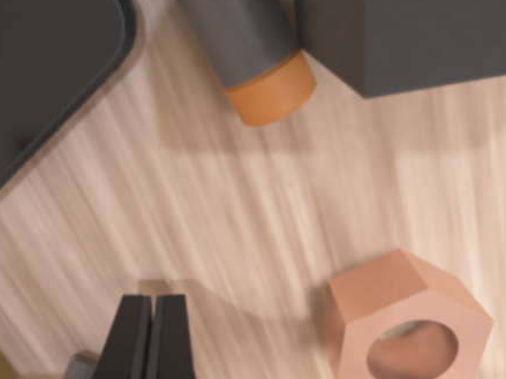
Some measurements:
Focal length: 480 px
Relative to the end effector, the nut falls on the right.
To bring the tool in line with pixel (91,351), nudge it left.
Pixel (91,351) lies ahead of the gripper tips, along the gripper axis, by 0.4 inches.
